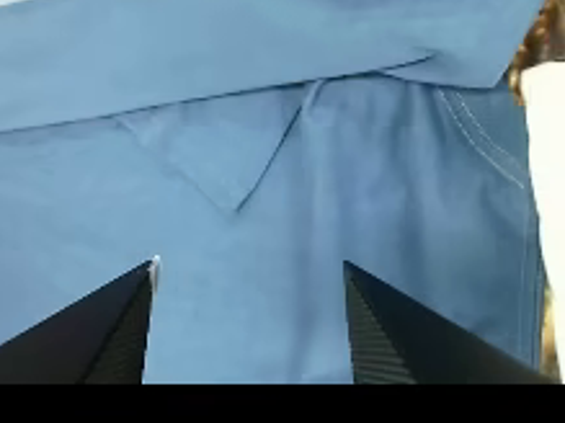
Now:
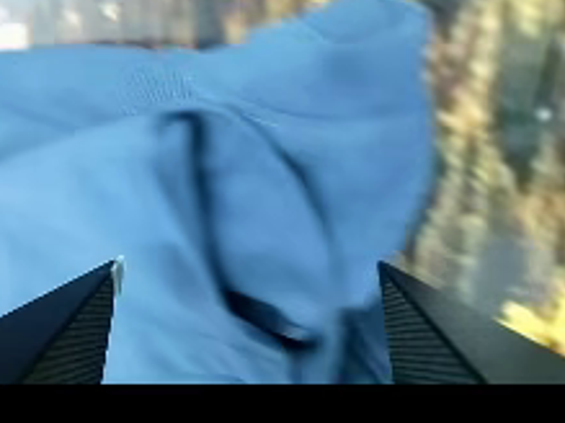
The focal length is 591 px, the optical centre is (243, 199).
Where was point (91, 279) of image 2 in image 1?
on the gripper
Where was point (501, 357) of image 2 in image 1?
on the gripper
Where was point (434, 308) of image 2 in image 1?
on the gripper
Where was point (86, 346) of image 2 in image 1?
on the gripper
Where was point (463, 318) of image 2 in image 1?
on the gripper
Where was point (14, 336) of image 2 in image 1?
on the gripper
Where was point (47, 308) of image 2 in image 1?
on the gripper
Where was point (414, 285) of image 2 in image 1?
on the gripper
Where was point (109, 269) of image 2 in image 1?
on the gripper
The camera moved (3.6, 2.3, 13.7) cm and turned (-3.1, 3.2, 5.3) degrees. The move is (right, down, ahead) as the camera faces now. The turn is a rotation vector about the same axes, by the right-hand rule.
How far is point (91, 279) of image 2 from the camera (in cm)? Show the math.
Same point in image 1: it moves with the camera, so can't triangulate
Estimated depth ≈ 17.6 cm
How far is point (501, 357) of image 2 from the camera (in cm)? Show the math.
Same point in image 1: it moves with the camera, so can't triangulate
Estimated depth ≈ 13.2 cm
